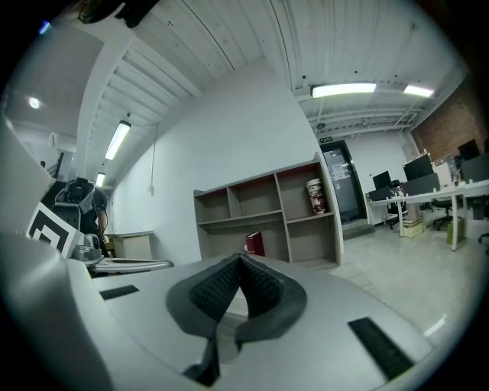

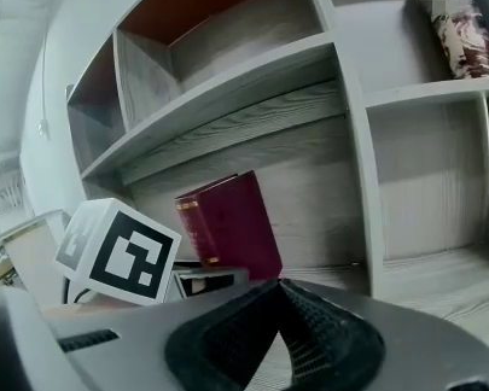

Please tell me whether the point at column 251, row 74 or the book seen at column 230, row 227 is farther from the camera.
The book seen at column 230, row 227
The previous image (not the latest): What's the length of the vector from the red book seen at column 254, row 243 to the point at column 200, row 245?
~16.3 inches
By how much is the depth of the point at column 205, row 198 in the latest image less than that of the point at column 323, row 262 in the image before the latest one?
10.7 inches
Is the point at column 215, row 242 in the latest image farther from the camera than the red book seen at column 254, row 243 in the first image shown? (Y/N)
N
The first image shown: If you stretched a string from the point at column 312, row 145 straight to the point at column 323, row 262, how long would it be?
~28.2 inches
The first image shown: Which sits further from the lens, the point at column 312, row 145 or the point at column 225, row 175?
The point at column 225, row 175
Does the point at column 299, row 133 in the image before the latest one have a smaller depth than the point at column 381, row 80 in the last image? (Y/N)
N
